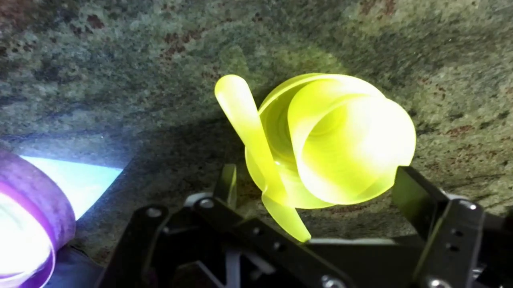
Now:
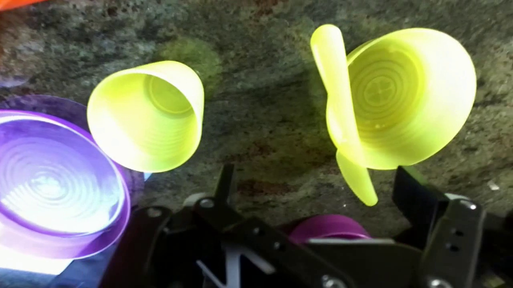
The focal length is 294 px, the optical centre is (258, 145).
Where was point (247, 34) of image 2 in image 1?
[160, 72]
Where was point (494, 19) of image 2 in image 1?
[420, 52]
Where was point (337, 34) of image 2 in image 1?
[241, 84]
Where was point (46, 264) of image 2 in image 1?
out of view
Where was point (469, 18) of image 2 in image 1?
[394, 52]
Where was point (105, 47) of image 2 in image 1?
[1, 89]
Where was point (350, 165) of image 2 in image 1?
[277, 205]
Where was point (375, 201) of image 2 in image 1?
[306, 240]
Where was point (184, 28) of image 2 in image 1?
[88, 67]
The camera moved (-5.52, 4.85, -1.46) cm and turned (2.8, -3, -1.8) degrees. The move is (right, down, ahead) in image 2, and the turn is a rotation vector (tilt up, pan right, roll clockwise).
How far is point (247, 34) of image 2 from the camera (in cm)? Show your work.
Match in image 1: (160, 72)
Lens distortion: small
Corrected for the turn = (160, 72) rotated by (-2.8, 3, 1.8) degrees = (180, 85)
Shift in x = 180 - 247 = -67 px
Pixels from centre = 180 - 258 = -78 px
Depth = (focal length * move right - pixels from centre * move ahead) / shift = (294 * (-5.52) - (-78) * (-1.46)) / (-67) = (-1622.88 - 113.88) / (-67) = -1736.76 / (-67) = 25.9 cm
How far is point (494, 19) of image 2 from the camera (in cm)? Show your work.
Match in image 1: (420, 52)
Lens distortion: small
Corrected for the turn = (420, 52) rotated by (-2.8, 3, 1.8) degrees = (441, 70)
Shift in x = 441 - 494 = -53 px
Pixels from centre = 441 - 258 = 183 px
Depth = (focal length * move right - pixels from centre * move ahead) / shift = (294 * (-5.52) - 183 * (-1.46)) / (-53) = (-1622.88 - (-267.18)) / (-53) = -1355.7 / (-53) = 25.6 cm
